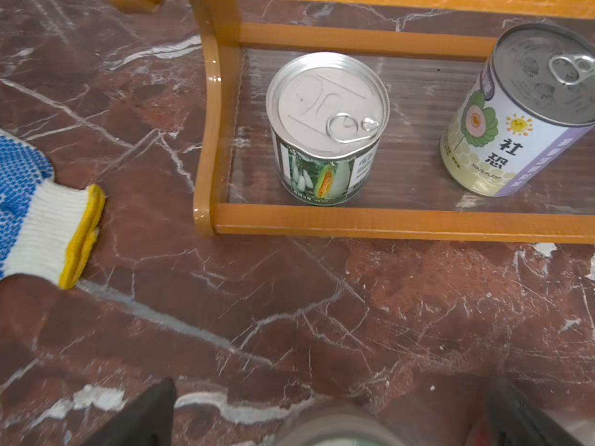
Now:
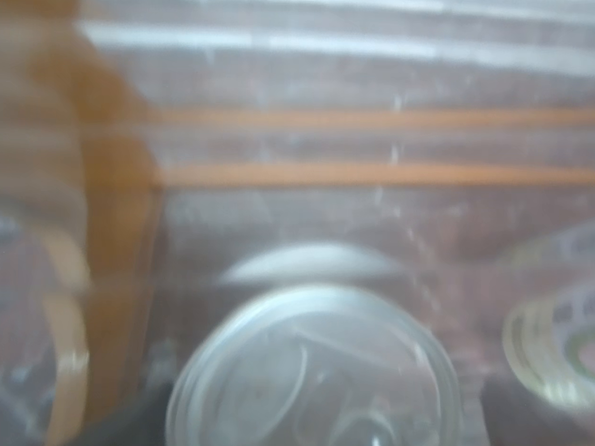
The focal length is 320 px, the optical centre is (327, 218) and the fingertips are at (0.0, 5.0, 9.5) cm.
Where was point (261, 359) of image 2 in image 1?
[301, 84]
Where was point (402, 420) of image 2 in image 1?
[359, 112]
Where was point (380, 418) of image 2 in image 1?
[349, 111]
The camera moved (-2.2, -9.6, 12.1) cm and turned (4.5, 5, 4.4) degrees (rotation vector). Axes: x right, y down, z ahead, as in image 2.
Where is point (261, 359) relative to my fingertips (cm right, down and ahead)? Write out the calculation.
In image 1: (301, 84)
Lens distortion: small, but non-square pixels can throw off triangulation
Estimated depth: about 8.4 cm
Right of the camera: about -1.7 cm
Down from the camera: about 3.5 cm
From the fingertips = (right, down, depth) - fingertips = (-1.7, 3.5, 8.4) - (0.0, 5.0, 9.5) = (-1.7, -1.5, -1.1) cm
Between the fingers? no
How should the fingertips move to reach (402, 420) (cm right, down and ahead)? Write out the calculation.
In image 1: (359, 112)
Lens distortion: small, but non-square pixels can throw off triangulation
Estimated depth: about 8.4 cm
Right of the camera: about 2.0 cm
Down from the camera: about 5.0 cm
From the fingertips = (right, down, depth) - fingertips = (2.0, 5.0, 8.4) - (0.0, 5.0, 9.5) = (2.0, 0.0, -1.1) cm
Between the fingers? yes
